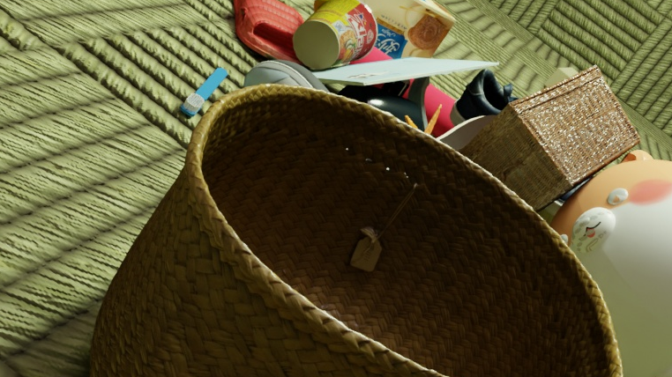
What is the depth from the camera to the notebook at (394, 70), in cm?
110.9
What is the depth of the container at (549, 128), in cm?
96.4
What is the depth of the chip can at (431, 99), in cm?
126.8
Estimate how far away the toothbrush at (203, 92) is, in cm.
91.4
